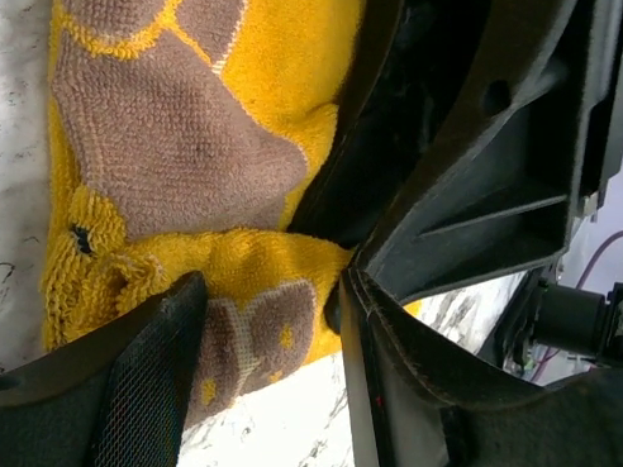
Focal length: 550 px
the spot at pixel (143, 300) observed depth - 0.125 m
the spot at pixel (136, 281) observed depth - 0.124 m
the spot at pixel (43, 218) observed depth - 0.123 m
the spot at pixel (210, 298) observed depth - 0.146 m
the spot at pixel (81, 398) observed depth - 0.067 m
the spot at pixel (151, 252) observed depth - 0.128 m
